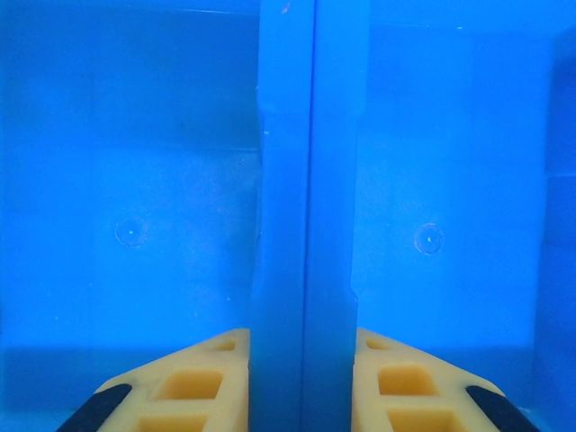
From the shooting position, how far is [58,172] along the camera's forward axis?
11.5cm

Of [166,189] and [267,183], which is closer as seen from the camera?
[267,183]

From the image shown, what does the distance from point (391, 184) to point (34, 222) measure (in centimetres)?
12.0

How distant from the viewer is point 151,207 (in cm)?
11.7

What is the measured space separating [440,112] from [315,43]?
75 millimetres

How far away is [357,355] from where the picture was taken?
0.236ft

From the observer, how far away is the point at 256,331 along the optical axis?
0.066m

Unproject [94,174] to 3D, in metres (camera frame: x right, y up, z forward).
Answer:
(-0.065, 0.014, 0.116)

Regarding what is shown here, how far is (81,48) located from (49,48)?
0.033 ft

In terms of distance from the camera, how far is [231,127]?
118mm

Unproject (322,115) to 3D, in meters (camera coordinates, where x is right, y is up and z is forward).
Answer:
(0.006, 0.019, 0.065)

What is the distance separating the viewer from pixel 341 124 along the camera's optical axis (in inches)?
2.56

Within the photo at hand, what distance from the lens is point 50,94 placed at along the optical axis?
11.4cm

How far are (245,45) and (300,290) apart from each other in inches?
3.49

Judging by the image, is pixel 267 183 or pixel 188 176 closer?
pixel 267 183

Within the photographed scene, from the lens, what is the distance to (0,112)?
4.43 inches

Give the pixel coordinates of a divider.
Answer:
(301, 135)
